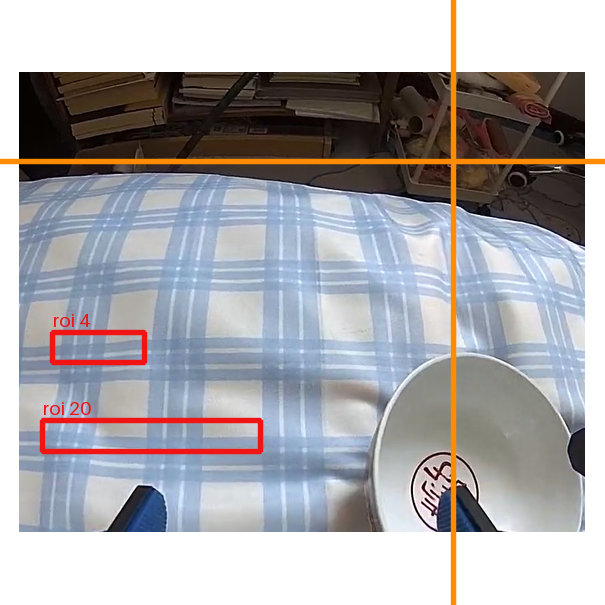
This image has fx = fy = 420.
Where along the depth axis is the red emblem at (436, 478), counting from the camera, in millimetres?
Approximately 185 mm.

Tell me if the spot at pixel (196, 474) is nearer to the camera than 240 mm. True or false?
true

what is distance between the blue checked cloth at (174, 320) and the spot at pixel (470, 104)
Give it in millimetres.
It's about 616 mm.

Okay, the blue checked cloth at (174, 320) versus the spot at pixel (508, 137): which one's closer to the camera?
Going with the blue checked cloth at (174, 320).

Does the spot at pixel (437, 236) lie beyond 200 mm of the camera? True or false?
true

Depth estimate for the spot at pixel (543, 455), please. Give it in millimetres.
That's 173 mm.

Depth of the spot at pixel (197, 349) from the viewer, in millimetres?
The camera is 209 mm from the spot at pixel (197, 349).

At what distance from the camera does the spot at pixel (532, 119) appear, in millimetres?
That's 594 mm.

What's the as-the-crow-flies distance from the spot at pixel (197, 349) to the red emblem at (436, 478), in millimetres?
Looks like 138 mm.

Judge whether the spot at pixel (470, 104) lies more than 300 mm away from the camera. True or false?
true

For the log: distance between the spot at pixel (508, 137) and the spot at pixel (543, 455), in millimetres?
It comes to 1097 mm.

